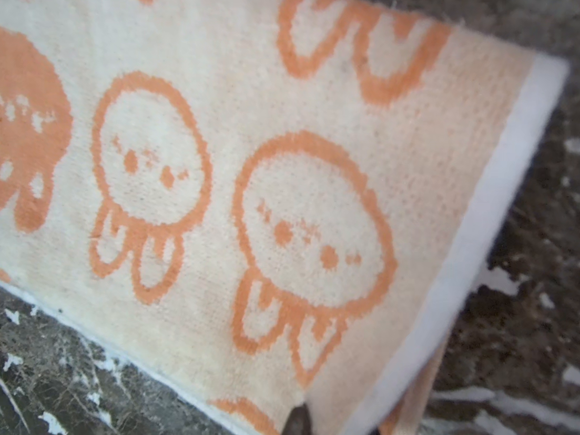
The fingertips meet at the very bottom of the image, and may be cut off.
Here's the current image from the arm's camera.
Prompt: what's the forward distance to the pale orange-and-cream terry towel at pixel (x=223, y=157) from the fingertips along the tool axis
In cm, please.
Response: 3.2 cm

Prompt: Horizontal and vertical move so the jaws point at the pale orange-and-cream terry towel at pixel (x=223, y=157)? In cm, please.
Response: left 2.7 cm and up 5.9 cm

